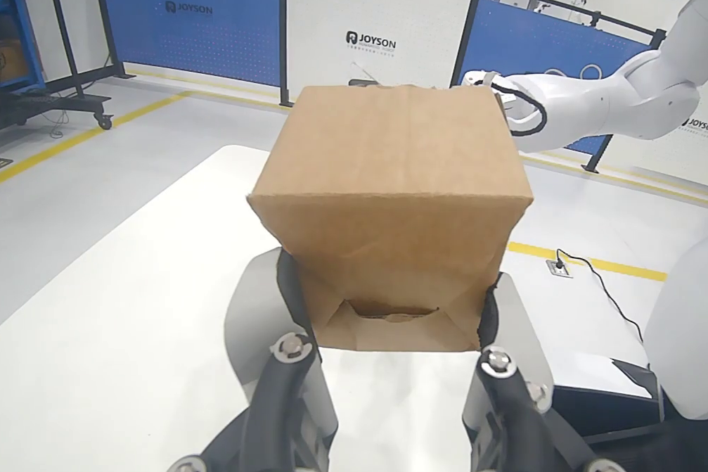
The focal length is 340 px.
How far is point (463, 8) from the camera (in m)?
2.449
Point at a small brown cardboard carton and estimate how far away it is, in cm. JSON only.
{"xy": [397, 195], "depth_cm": 8.6}
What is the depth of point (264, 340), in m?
0.092
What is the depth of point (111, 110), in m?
2.289
